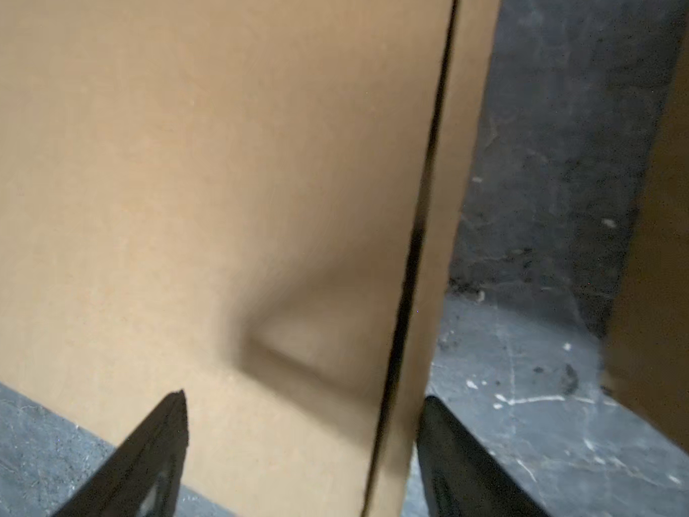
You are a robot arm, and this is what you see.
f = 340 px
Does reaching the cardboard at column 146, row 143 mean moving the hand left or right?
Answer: left
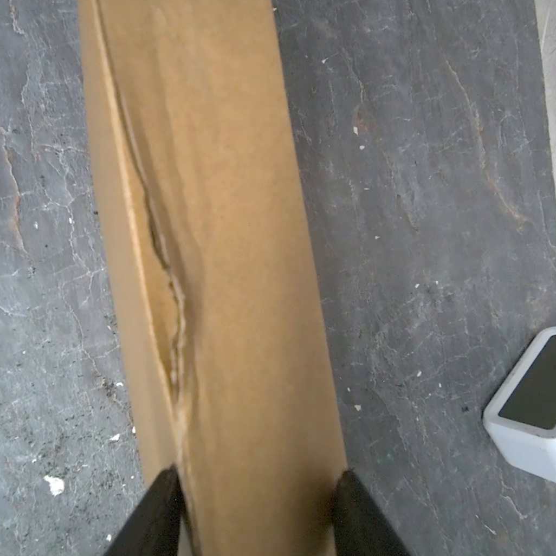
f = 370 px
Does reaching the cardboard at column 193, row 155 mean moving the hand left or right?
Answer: left
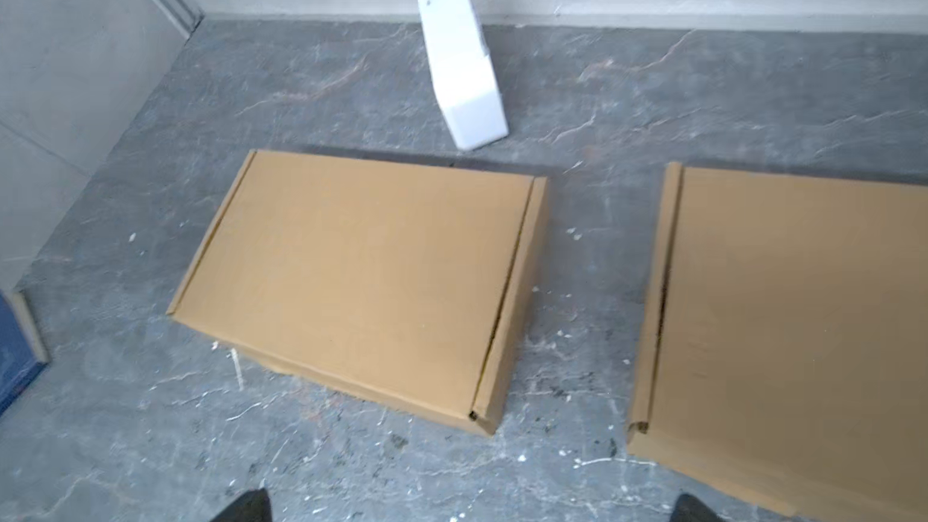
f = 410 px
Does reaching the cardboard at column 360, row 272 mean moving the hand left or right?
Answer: left
